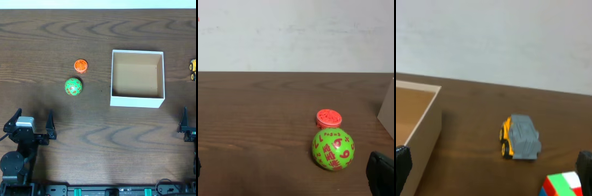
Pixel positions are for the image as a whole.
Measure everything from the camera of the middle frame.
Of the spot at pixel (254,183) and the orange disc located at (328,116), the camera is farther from the orange disc located at (328,116).
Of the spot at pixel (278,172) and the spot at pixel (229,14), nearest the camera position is the spot at pixel (278,172).
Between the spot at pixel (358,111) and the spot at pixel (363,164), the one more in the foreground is the spot at pixel (363,164).
